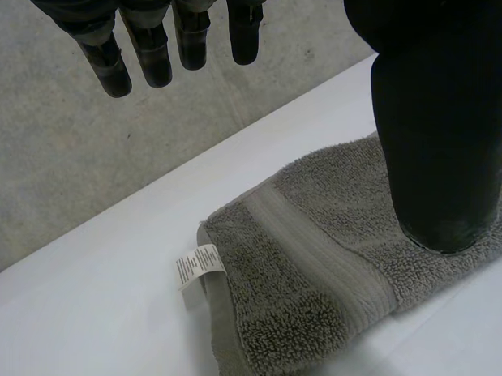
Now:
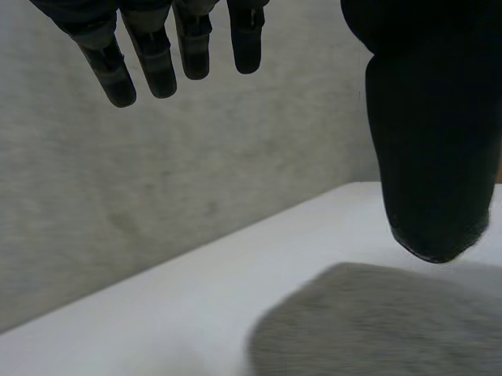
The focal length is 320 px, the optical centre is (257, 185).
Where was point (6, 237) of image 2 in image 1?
[151, 98]
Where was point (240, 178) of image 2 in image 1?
[332, 21]
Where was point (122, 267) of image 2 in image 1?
[241, 118]
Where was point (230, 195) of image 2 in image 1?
[324, 40]
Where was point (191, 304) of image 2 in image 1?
[317, 128]
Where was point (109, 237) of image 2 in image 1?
[227, 92]
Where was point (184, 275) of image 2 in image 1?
[299, 114]
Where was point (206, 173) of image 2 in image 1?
[300, 19]
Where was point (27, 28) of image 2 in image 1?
out of view
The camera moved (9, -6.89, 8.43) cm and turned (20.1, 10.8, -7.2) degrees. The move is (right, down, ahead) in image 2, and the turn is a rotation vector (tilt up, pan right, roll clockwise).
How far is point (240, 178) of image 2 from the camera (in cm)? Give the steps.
Match in image 1: (332, 21)
Lens distortion: small
Corrected for the turn = (332, 21) rotated by (-20.1, -10.8, 7.2) degrees = (277, 154)
Disparity in x = 277 - 240 = 37 px
Pixels from centre = 277 - 257 = 20 px
Depth = (focal length * move right - pixels from centre * move ahead) / disparity = (320 * 9 - 20 * 8.43) / 37 = (2880 - 168.6) / 37 = 2711.4 / 37 = 73.3 cm
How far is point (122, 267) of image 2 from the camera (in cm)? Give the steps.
Match in image 1: (241, 118)
Lens distortion: small
Corrected for the turn = (241, 118) rotated by (-20.1, -10.8, 7.2) degrees = (181, 226)
Disparity in x = 181 - 122 = 59 px
Pixels from centre = 181 - 257 = -76 px
Depth = (focal length * move right - pixels from centre * move ahead) / disparity = (320 * 9 - (-76) * 8.43) / 59 = (2880 - (-640.68)) / 59 = 3520.68 / 59 = 59.7 cm
